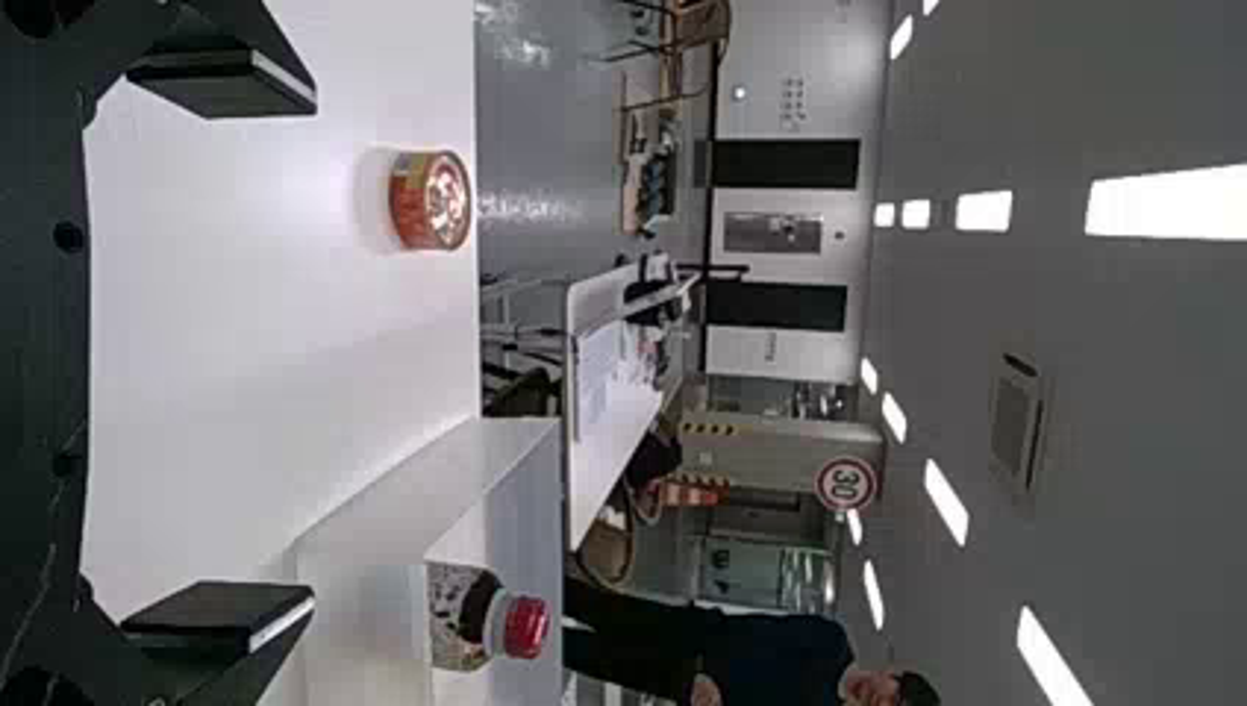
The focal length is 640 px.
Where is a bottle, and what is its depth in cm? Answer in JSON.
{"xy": [486, 625], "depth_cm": 40.6}
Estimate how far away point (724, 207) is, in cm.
773.1
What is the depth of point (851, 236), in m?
7.663
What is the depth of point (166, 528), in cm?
30.3
